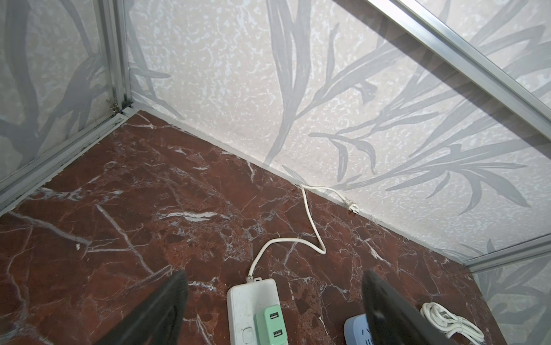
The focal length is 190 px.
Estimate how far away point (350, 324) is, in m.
0.35
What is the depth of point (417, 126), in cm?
43.0
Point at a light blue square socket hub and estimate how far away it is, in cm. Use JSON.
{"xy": [356, 328], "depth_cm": 34.4}
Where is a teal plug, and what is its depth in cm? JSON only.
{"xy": [270, 329], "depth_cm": 24.4}
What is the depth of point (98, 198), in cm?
31.7
